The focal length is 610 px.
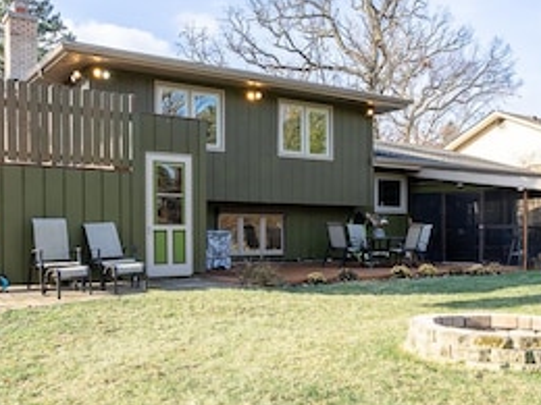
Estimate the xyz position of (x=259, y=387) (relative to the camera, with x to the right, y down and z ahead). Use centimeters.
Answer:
(-9, 134, 433)

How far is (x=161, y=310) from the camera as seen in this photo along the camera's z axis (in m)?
7.26

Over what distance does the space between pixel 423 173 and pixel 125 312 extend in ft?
36.9

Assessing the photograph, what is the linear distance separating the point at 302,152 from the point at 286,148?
473 mm

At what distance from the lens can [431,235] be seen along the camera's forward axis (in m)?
17.0

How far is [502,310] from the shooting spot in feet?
25.7

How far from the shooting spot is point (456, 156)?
21179mm

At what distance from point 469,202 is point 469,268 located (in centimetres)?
379

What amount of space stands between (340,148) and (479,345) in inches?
428

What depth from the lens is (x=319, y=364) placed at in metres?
4.97

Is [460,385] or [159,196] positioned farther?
[159,196]

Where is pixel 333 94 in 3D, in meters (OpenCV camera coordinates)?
(1.47, -2.51, 14.86)

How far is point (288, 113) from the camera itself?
1485cm

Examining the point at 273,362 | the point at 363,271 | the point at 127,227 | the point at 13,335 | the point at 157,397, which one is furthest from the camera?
the point at 363,271

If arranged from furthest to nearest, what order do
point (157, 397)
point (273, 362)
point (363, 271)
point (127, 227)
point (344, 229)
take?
point (344, 229)
point (363, 271)
point (127, 227)
point (273, 362)
point (157, 397)

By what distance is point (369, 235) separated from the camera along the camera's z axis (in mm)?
15683

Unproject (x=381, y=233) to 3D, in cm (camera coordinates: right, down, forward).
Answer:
(293, 87, 1639)

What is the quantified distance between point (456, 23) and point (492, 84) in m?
4.17

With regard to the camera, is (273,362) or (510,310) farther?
(510,310)

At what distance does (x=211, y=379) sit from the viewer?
4541mm

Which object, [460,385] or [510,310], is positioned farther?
[510,310]

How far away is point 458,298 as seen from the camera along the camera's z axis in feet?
29.4

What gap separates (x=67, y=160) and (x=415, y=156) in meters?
12.0
